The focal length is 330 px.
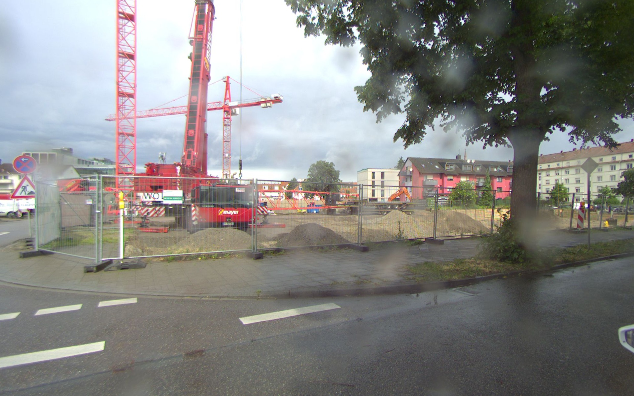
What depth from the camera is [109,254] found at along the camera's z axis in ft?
27.3

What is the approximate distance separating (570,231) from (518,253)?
12.2 m

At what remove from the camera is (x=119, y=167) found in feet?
128

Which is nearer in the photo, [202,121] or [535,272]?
[535,272]

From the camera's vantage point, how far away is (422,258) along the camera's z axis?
8.68 meters

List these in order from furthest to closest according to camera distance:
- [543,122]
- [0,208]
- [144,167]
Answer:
1. [0,208]
2. [144,167]
3. [543,122]

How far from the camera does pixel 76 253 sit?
837cm

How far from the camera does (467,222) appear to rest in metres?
46.7

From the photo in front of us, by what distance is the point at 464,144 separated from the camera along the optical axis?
409 inches

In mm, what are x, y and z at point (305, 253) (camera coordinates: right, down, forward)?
(-378, 1434, 9038)

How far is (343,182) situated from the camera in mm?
9931

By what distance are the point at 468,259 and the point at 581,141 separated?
1504 cm

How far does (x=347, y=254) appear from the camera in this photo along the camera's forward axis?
903 centimetres

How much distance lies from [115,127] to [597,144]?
43.9 meters

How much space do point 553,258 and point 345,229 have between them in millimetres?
18724

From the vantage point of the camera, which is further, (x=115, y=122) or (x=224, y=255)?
(x=115, y=122)

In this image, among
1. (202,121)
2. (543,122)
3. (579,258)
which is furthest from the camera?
(202,121)

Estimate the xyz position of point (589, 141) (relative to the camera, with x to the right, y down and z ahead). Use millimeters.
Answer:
(15008, -3167, 18036)

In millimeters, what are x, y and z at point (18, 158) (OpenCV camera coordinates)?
(-9685, -1309, 10478)

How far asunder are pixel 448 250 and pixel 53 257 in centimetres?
1080

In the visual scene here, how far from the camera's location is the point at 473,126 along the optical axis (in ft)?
27.9

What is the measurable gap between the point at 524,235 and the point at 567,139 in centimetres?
1397

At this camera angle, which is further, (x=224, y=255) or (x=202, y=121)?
(x=202, y=121)
